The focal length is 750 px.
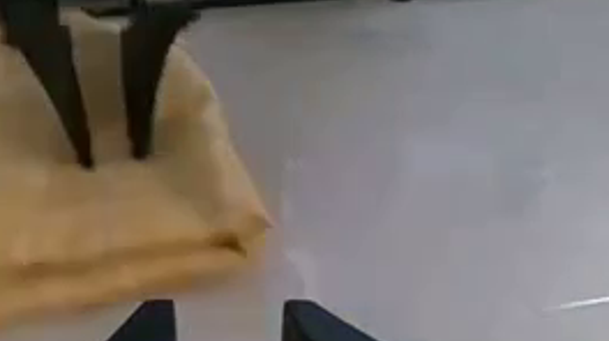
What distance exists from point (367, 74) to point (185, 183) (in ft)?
0.533

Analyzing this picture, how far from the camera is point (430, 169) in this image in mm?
409

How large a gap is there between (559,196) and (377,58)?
14.9cm

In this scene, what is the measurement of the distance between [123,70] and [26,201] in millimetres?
79

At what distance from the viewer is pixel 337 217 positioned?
1.213 feet

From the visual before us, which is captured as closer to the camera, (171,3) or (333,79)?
(171,3)

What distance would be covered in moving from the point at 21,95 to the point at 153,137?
0.267ft

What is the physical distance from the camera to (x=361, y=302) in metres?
0.328

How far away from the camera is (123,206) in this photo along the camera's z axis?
0.346 meters

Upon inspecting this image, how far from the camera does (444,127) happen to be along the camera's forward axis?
43.9 centimetres

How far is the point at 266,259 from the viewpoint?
343 millimetres

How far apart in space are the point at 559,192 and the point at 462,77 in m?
0.109

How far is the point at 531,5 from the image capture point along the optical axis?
22.46 inches

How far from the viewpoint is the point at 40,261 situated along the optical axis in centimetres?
31.4

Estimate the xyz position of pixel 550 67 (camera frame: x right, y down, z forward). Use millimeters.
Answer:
(148, -63, 503)

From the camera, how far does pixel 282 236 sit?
1.165ft

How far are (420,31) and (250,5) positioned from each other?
11.7 cm

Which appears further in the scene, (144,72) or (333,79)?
(333,79)

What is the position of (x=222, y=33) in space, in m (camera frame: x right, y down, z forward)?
(-0.056, -0.091, 0.502)

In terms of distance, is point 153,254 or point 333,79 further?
point 333,79

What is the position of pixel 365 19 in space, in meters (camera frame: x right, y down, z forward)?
(0.039, -0.103, 0.535)
